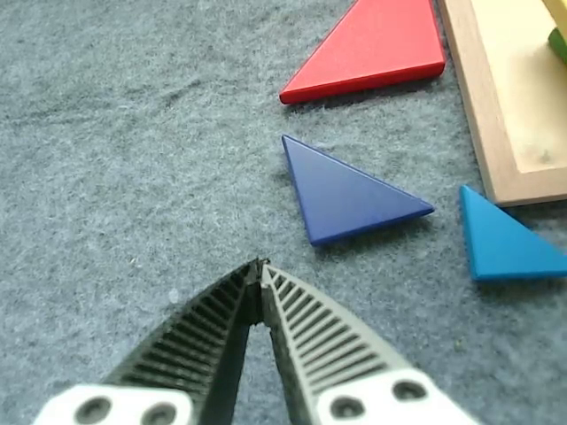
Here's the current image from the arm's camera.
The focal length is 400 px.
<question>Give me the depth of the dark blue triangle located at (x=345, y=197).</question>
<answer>about 15 centimeters</answer>
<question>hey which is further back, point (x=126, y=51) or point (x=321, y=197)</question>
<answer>point (x=126, y=51)</answer>
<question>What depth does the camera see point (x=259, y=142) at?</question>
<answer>about 17 centimeters</answer>
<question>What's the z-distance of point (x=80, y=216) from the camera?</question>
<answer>about 19 centimeters</answer>
